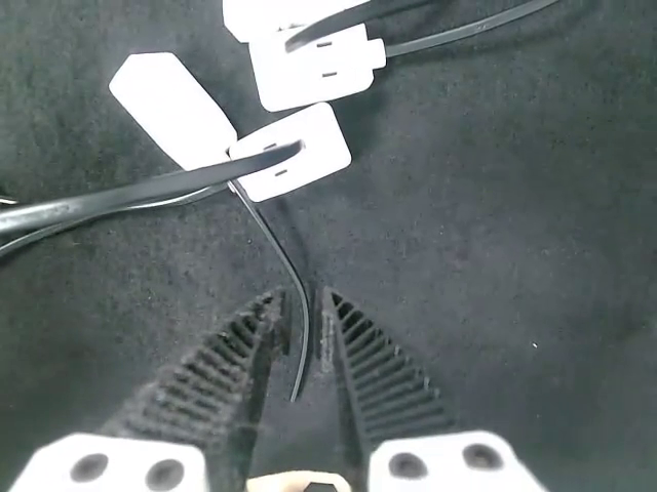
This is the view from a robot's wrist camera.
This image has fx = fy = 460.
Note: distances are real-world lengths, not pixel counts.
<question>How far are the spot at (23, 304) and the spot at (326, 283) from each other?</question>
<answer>about 156 millimetres</answer>
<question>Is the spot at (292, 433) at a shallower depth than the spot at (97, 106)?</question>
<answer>no</answer>
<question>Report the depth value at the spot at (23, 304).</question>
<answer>about 239 millimetres</answer>
